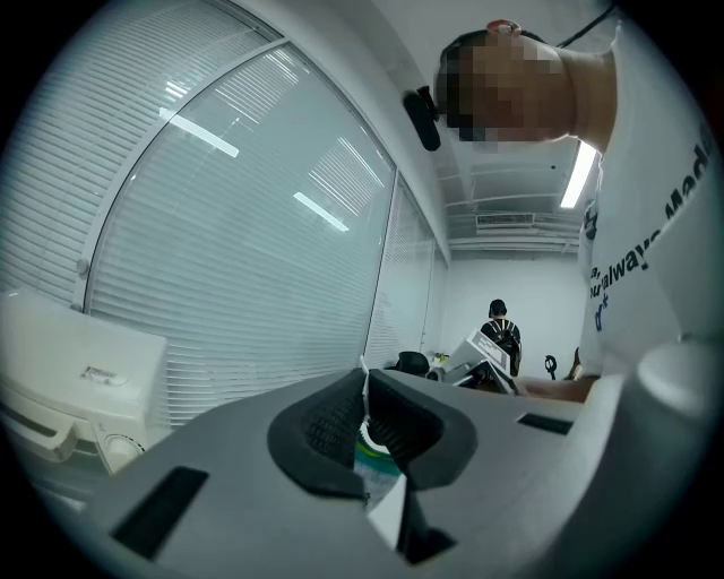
| the point at (458, 284) camera range | 2.63 m |
| the point at (437, 231) z-depth | 1.97 m |
| the point at (269, 351) depth (from camera) | 0.50 m |
| greater camera distance (the point at (444, 198), the point at (272, 372)) | the point at (444, 198) |
